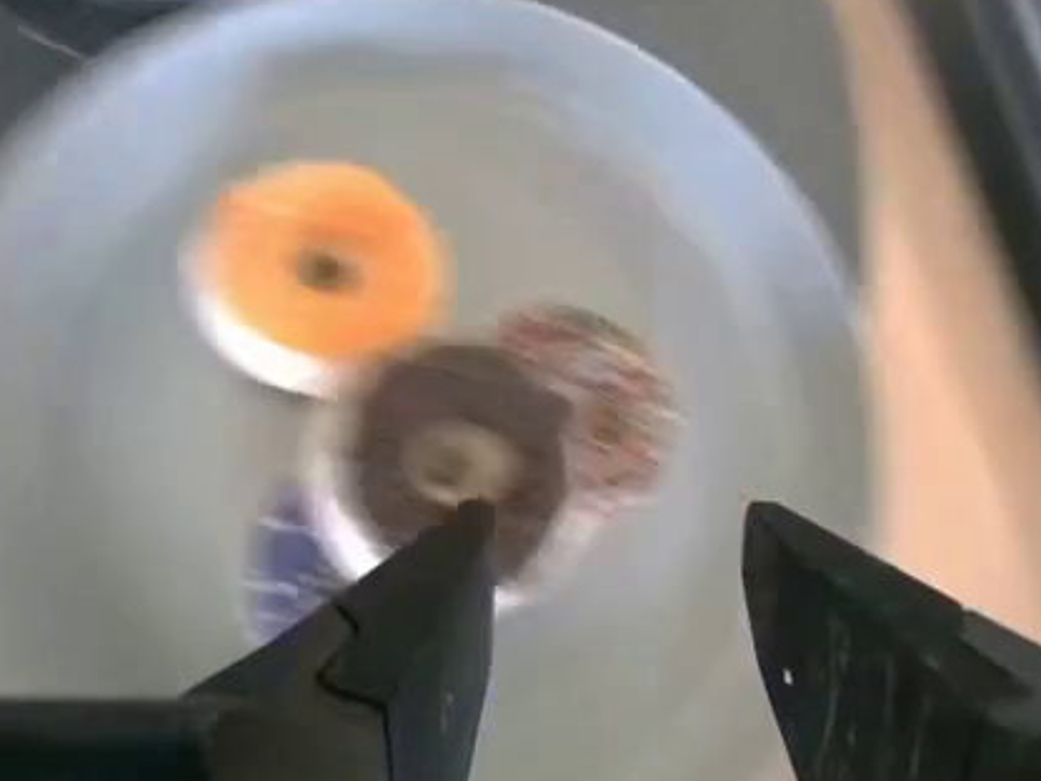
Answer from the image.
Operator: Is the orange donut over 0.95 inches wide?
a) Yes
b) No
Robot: a
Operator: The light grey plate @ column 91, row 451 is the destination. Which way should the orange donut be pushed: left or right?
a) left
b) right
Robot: a
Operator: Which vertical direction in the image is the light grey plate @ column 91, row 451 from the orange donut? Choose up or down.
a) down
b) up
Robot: a
